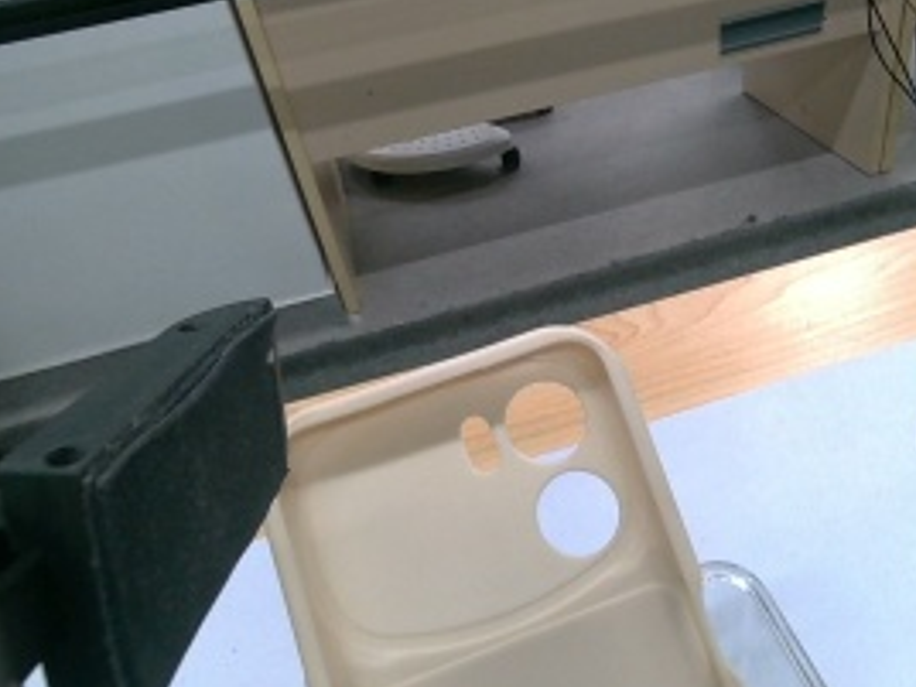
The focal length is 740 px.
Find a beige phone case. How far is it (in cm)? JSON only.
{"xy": [487, 558], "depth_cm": 16.1}
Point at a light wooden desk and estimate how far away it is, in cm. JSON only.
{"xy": [572, 32], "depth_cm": 129.2}
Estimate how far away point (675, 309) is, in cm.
39.0
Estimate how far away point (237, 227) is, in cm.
129.1
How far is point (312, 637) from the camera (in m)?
0.15
